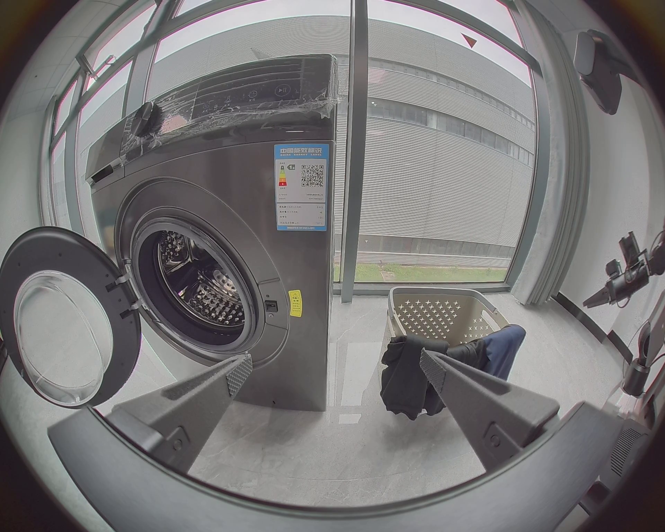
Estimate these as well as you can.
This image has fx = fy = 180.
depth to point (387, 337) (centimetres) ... 53.7
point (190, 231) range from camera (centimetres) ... 24.3
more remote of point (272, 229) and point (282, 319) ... point (282, 319)
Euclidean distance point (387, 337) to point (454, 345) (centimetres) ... 37.9
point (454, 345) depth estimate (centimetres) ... 63.9
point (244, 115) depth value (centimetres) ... 16.4
